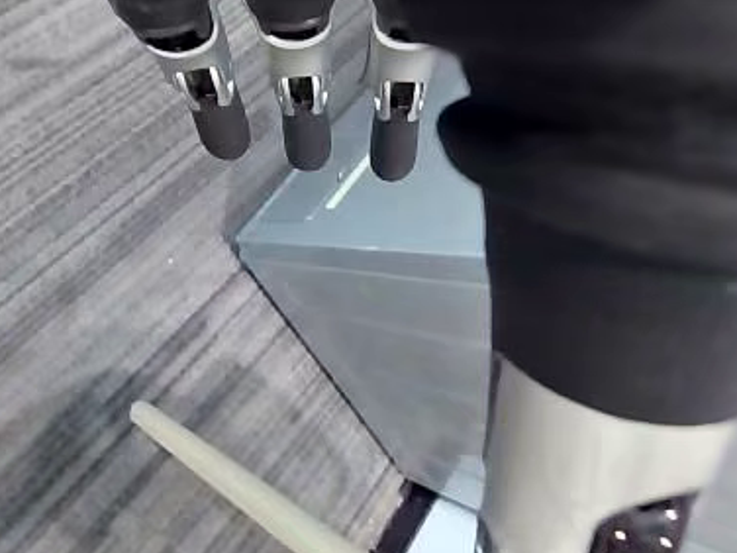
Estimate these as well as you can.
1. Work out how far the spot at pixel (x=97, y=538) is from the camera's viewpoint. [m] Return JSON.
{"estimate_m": 0.600}
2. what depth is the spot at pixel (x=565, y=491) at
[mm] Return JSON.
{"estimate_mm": 71}
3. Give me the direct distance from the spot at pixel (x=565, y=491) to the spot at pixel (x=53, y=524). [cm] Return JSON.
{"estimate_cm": 63.4}
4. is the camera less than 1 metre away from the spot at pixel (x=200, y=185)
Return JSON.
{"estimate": true}
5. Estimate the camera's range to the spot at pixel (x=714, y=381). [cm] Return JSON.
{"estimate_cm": 6.0}
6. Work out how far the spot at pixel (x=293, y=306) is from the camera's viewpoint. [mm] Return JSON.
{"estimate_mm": 696}
